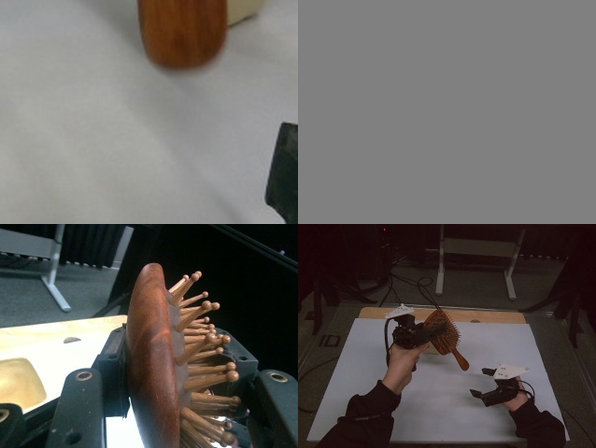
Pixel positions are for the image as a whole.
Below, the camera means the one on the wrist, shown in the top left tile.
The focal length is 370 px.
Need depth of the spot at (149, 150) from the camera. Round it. 23 centimetres, roughly.
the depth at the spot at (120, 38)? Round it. Approximately 30 centimetres.
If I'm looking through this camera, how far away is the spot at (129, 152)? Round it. That's 22 centimetres.
